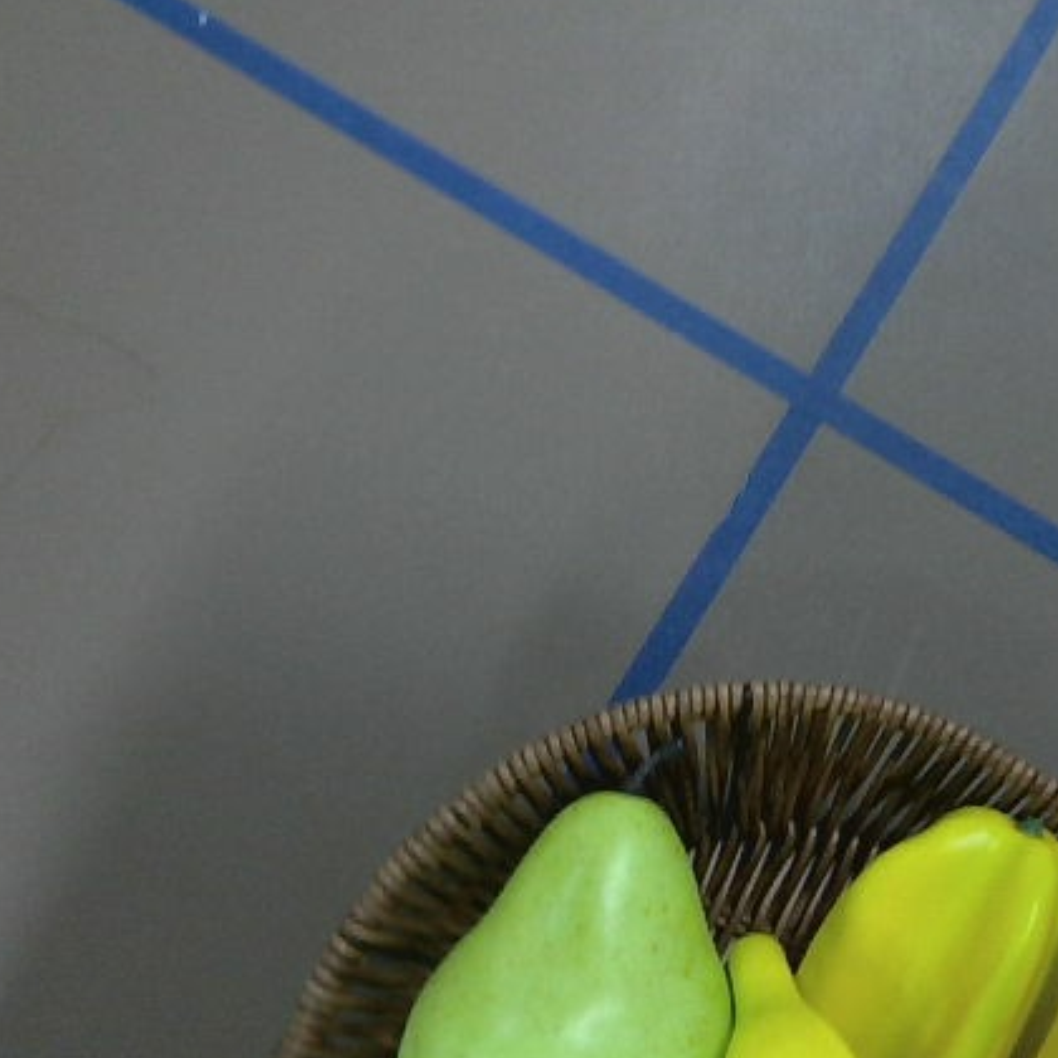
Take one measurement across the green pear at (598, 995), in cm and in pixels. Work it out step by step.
Physical span ≈ 6.7 cm
Edge pixels: (419, 995), (729, 995)
Span in pixels = 729 - 419 = 310 px
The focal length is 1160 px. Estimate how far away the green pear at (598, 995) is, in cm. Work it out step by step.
Distance = focal length * physical span / span in pixels = 1160 * 6.7 / 310 = 25.1 cm
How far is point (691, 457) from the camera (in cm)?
32.8
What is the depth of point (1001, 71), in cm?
34.9
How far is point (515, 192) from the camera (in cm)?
32.9
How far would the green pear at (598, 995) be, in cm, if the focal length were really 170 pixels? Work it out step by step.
Distance = focal length * physical span / span in pixels = 170 * 6.7 / 310 = 3.7 cm
